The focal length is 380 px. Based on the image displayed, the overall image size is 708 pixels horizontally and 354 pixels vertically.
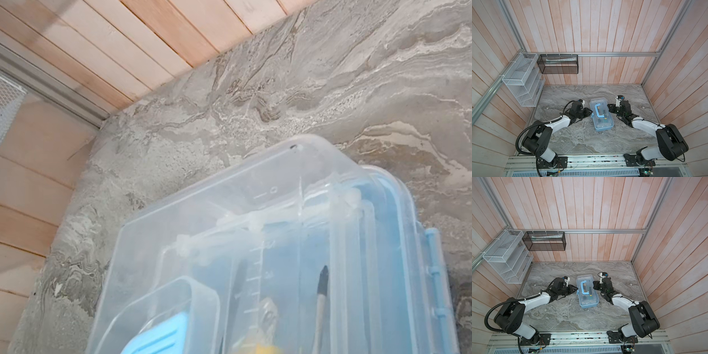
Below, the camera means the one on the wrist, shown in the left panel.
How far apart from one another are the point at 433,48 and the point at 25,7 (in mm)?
616

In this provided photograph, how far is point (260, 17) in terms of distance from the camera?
1.711 feet

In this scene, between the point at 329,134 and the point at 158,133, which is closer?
the point at 329,134

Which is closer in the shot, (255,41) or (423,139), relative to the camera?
(423,139)

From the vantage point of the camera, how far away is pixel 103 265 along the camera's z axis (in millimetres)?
522

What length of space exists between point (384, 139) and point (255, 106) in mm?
181

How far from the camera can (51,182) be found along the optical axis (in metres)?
0.79

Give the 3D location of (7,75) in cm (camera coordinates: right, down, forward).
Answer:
(-36.5, -15.6, 72.2)

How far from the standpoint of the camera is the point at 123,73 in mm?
720

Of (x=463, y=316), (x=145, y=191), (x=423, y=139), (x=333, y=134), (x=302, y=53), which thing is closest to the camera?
(x=463, y=316)

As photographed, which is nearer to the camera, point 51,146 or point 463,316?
point 463,316

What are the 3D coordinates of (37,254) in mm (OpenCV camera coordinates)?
(-344, 132, 757)

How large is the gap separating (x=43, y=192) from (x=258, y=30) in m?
0.50

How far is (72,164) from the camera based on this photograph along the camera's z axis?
81.8cm

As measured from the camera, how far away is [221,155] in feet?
1.41

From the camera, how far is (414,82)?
274 mm

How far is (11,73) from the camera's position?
72.9 cm

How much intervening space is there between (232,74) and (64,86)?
43.6 centimetres

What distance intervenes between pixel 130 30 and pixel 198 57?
102 millimetres

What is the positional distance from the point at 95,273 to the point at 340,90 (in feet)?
1.26

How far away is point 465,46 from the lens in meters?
0.25

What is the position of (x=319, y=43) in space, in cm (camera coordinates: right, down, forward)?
(8.7, -12.8, 38.5)

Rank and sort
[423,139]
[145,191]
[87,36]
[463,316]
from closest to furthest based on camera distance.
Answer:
[463,316] → [423,139] → [145,191] → [87,36]
